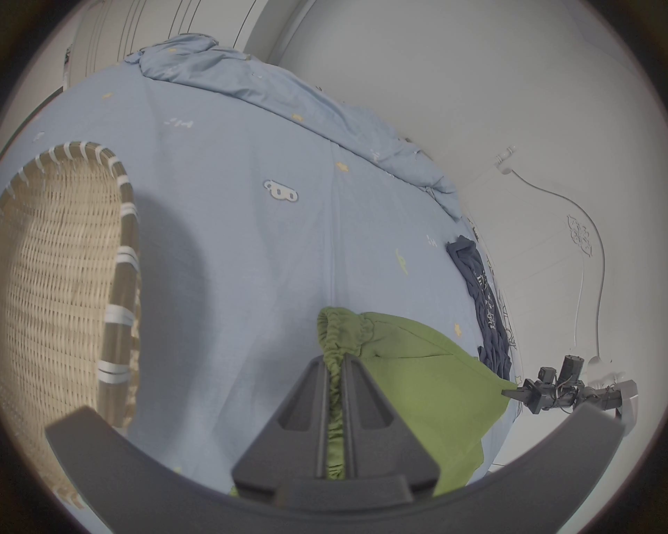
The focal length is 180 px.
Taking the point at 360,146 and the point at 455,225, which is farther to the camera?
the point at 455,225

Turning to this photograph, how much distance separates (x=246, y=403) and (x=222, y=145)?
1.074ft

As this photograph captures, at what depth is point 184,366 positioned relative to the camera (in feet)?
0.345

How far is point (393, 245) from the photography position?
0.334 meters

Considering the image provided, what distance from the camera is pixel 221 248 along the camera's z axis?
16.2cm

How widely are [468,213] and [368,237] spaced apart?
1129mm

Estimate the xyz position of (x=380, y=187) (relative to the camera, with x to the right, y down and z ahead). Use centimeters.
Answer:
(11.7, -20.0, 42.4)

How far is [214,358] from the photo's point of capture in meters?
0.121

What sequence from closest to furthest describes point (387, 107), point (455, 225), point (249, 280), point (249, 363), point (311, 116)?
point (249, 363), point (249, 280), point (311, 116), point (455, 225), point (387, 107)

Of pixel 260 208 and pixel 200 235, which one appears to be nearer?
pixel 200 235

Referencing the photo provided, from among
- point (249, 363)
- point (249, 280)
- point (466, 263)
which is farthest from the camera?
point (466, 263)

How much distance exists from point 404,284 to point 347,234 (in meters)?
0.131

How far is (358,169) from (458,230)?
61.7cm

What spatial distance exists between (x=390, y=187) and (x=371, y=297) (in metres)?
0.354

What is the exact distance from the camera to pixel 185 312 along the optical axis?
0.400 feet

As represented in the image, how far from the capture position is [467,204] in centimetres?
101.6

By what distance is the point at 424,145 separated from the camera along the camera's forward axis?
4.180 feet

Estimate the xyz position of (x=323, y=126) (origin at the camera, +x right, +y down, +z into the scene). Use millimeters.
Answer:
(-29, -365, 392)

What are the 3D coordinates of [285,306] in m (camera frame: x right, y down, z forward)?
(-0.049, 0.039, 0.175)

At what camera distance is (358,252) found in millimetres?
269

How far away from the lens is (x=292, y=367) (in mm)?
152

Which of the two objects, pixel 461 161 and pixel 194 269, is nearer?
pixel 194 269

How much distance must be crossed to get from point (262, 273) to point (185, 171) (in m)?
0.167
